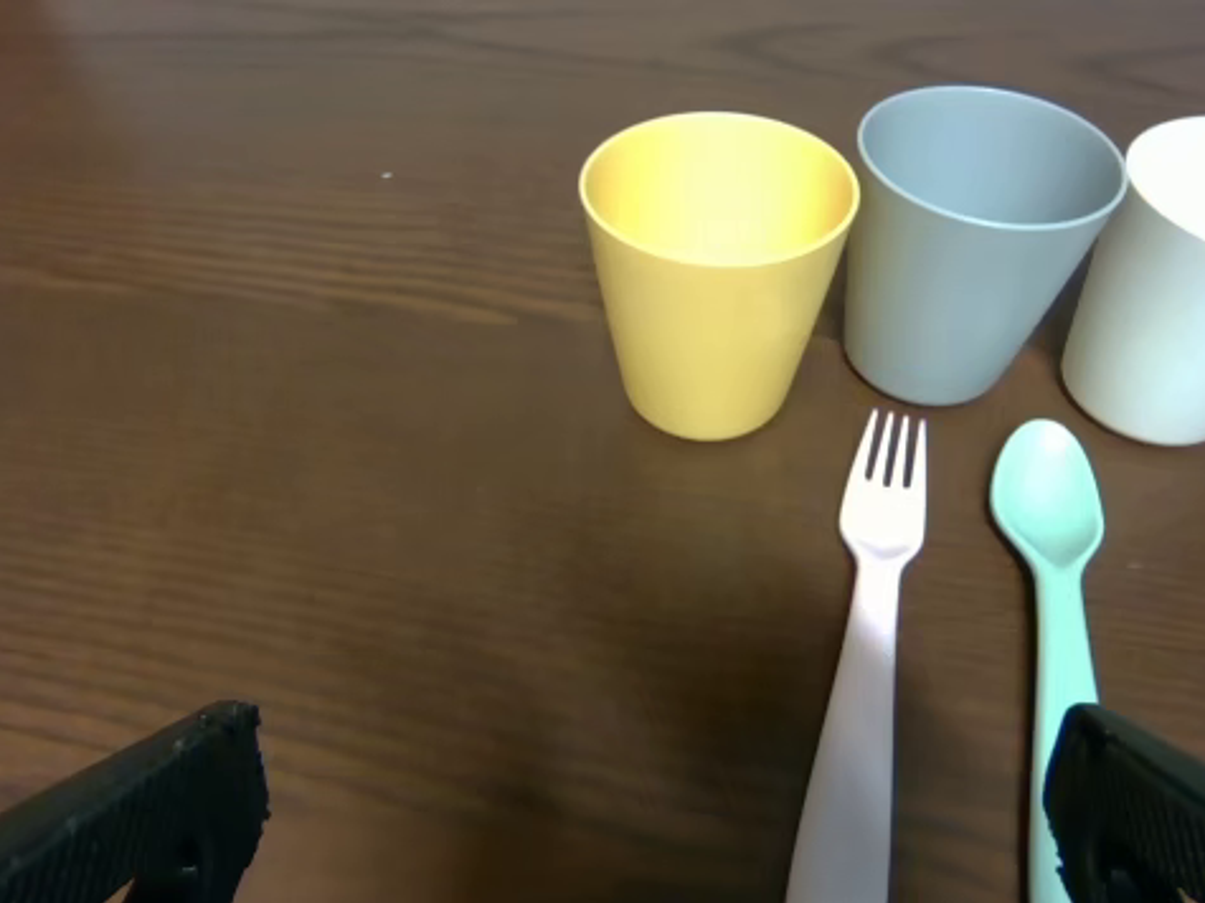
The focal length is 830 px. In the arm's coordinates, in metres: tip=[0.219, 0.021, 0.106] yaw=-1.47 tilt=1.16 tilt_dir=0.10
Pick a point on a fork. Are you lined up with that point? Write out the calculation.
Fork: pixel (846, 828)
Going straight down, the gripper lands: below the image
Gap right in the image ≈ 0.049 m
Gap up in the image ≈ 0.023 m
Image right, in the arm's axes = (cos(yaw), sin(yaw)) = (cos(-1.47), sin(-1.47)) = (0.101, -0.995)
Image up, in the arm's axes = (-sin(yaw), cos(yaw)) = (0.995, 0.101)
Move = gap right × image right + gap up × image up = 0.049 × (0.101, -0.995) + 0.023 × (0.995, 0.101) = (0.028, -0.046) m
New position = tip + move = (0.219, 0.021) + (0.028, -0.046) = (0.247, -0.025) m
Length of the move = √(0.028² + (-0.046)²) = 0.054 m
Lined up (within 0.02 m)? 0.054 ≥ 0.02, so no
